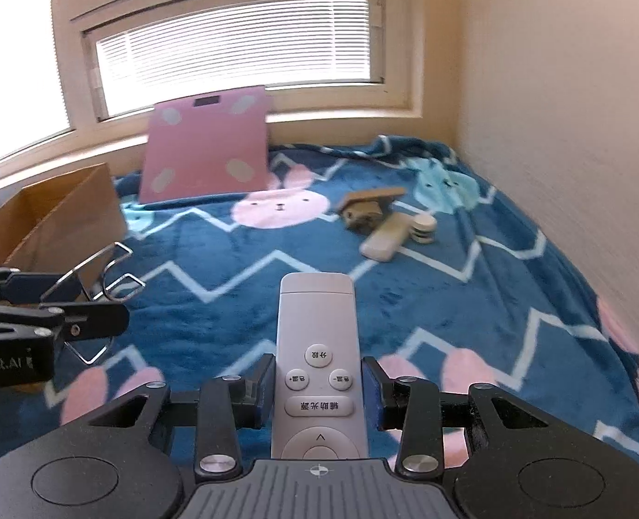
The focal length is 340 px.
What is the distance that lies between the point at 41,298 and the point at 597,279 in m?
0.524

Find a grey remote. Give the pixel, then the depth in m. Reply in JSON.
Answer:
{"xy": [316, 354], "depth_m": 0.134}

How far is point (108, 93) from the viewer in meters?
0.667

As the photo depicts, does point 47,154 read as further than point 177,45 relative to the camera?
Yes

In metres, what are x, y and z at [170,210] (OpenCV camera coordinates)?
(-0.265, -0.090, 0.573)

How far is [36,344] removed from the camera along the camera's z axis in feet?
0.293

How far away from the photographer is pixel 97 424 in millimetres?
62

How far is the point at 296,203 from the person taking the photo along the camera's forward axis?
1.853 ft

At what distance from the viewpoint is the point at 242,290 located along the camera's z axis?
39.0 cm

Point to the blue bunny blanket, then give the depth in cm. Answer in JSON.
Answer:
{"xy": [482, 294], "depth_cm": 36.4}

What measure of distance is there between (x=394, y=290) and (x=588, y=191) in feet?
0.903

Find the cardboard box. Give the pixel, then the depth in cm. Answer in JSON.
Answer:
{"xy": [55, 221], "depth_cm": 32.6}

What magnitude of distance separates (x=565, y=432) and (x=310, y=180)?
0.610 metres

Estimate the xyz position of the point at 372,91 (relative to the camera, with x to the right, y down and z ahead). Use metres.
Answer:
(0.120, -0.381, 0.710)

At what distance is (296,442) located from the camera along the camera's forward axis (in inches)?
4.34

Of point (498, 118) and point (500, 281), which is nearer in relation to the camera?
point (500, 281)

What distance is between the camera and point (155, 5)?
554 millimetres

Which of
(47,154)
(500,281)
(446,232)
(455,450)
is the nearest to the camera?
(455,450)

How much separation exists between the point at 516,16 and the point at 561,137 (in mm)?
215

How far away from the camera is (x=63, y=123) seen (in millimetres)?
688
